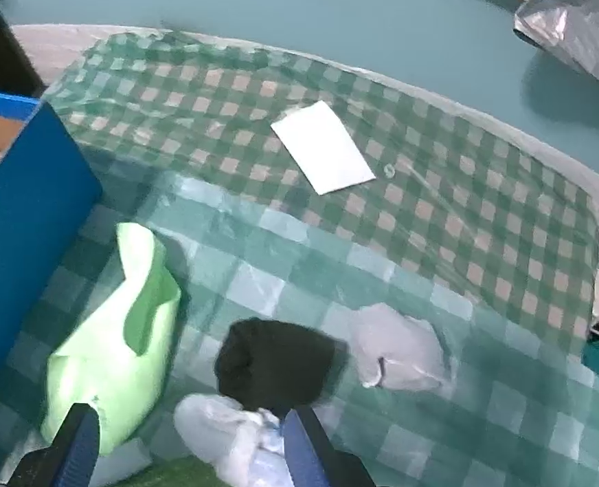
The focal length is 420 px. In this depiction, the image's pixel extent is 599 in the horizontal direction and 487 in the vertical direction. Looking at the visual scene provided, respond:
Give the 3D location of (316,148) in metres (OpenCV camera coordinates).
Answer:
(0.034, -0.167, 0.743)

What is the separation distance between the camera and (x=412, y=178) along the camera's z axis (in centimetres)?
74.7

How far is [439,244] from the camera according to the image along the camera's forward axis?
70.3cm

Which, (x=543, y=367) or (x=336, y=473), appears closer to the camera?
(x=336, y=473)

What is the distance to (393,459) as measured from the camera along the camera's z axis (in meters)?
0.251

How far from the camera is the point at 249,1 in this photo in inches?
28.03

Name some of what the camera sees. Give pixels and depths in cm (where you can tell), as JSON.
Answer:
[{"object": "white crumpled bag", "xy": [242, 448], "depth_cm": 20.2}, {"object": "checked cloth", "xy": [516, 469], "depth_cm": 25.2}, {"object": "light green cloth", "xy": [110, 345]}, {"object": "small grey pouch", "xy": [400, 349], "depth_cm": 23.7}]

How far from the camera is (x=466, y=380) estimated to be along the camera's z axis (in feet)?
0.909

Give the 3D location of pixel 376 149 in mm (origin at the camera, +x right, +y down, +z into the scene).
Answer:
(146, -171, 758)

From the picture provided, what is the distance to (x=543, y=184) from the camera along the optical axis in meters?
0.751

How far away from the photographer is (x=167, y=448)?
0.241 m

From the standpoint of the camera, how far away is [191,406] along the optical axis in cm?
21.3

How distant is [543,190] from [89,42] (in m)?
1.075

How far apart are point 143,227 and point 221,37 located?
2.239 ft

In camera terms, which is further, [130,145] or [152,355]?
[130,145]

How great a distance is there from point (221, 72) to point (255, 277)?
658mm

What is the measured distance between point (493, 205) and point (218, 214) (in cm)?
61.3

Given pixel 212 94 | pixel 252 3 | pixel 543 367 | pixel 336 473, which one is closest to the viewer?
pixel 336 473
